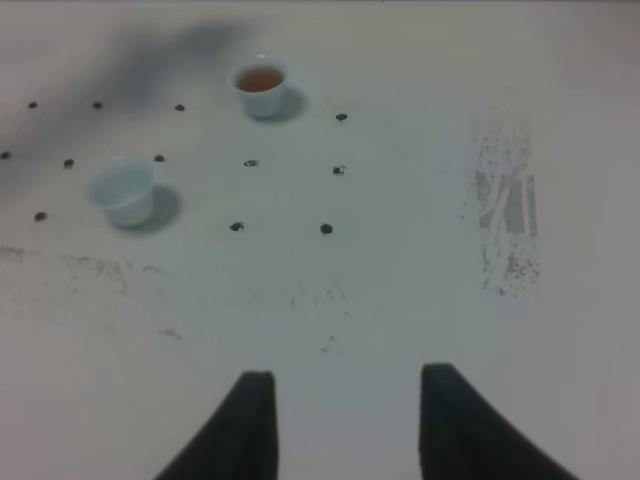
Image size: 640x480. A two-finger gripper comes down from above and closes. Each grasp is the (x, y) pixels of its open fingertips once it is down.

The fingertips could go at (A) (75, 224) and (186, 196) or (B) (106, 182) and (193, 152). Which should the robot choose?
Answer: A

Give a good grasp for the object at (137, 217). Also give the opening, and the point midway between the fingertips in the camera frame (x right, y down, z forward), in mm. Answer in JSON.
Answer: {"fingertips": [[84, 226], [175, 188]], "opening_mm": 76, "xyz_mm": [-152, -30, 489]}

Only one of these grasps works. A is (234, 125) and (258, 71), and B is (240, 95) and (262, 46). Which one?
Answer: A

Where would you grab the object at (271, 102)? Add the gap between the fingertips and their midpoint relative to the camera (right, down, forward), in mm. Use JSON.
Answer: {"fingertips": [[221, 104], [302, 90]], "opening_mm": 76, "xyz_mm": [-53, -136, 562]}

